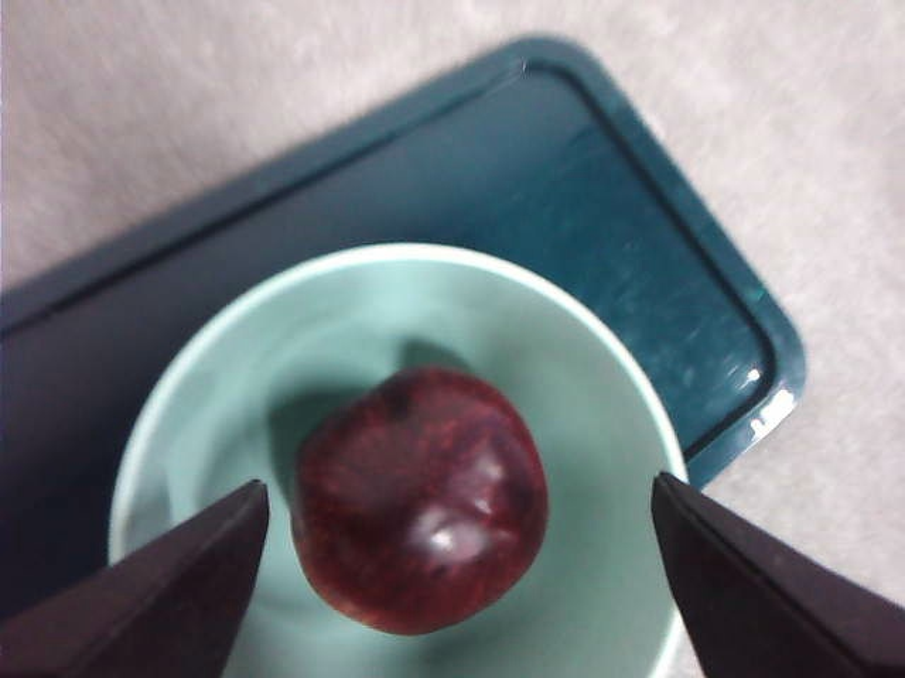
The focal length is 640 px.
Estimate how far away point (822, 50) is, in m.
0.28
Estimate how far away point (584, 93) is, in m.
0.24
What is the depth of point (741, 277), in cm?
23.1
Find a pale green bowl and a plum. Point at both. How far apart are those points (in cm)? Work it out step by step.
Pale green bowl: pixel (594, 410), depth ≈ 16.5 cm
Plum: pixel (420, 500), depth ≈ 13.7 cm
Offset in the image plane ≈ 4.6 cm
Depth offset = 16.5 - 13.7 = 2.8 cm
Straight-line distance = √(offset in the image plane² + depth offset²) = √(4.6² + 2.8²) = 5.4 cm
